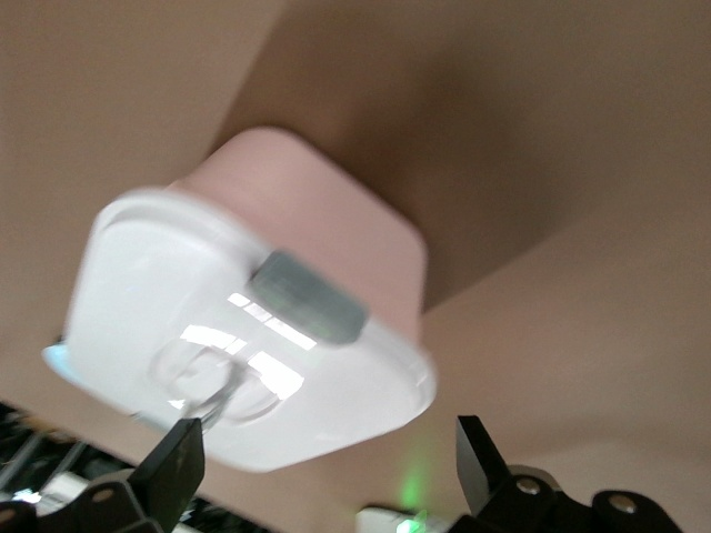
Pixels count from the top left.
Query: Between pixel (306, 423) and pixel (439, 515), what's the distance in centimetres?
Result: 70.3 centimetres
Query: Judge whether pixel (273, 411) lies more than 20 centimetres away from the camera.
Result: Yes
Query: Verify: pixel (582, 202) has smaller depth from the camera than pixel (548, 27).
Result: No
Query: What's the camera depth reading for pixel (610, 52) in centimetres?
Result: 24.7 centimetres
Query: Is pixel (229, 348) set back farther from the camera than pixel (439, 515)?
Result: No
